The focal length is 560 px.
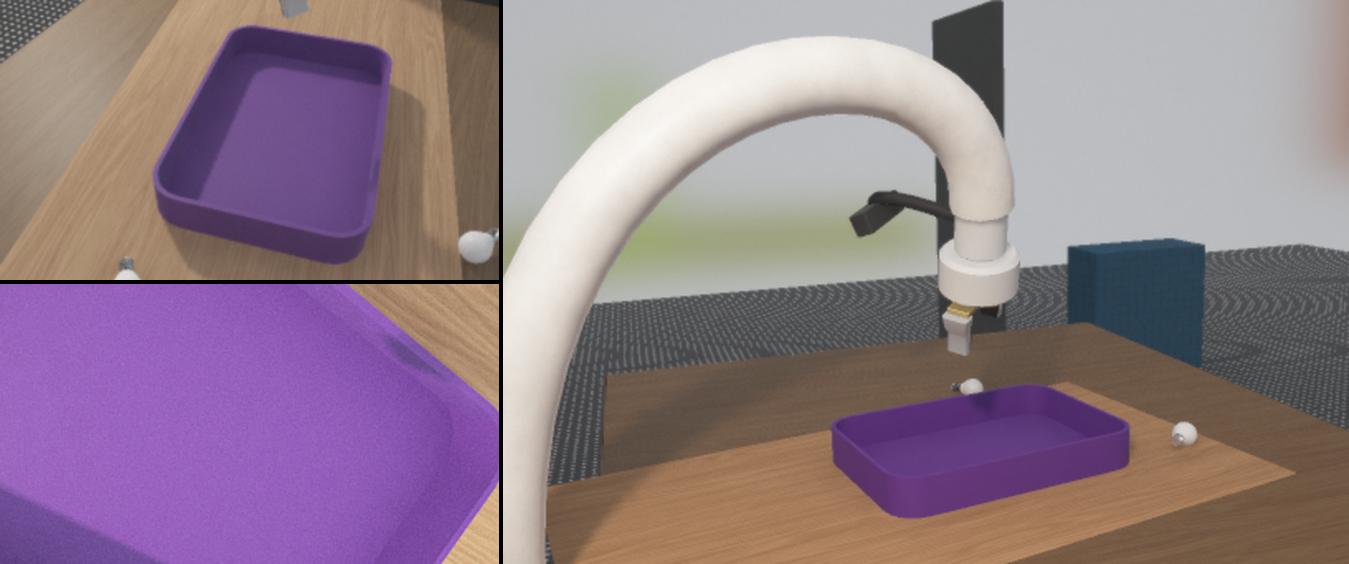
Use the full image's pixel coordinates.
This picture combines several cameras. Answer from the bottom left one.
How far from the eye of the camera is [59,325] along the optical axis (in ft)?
0.778

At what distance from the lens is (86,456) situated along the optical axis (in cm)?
25.4

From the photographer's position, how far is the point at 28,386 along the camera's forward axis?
9.41 inches

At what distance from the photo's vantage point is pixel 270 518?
0.294m

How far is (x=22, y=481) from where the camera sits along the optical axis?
0.813ft

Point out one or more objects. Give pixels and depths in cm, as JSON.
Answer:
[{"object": "tray", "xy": [150, 438], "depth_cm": 26.2}]

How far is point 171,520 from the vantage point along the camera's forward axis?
0.276 m

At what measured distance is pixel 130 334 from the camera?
0.247 m

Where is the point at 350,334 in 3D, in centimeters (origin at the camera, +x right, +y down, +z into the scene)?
(5.0, -4.5, 28.2)

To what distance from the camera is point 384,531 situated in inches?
12.60

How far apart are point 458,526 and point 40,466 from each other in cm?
20.9

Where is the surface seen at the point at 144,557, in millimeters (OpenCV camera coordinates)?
(-53, 67, 276)

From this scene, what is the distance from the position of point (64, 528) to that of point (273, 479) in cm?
10.6

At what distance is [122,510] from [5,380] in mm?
81

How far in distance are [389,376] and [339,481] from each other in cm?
6.1
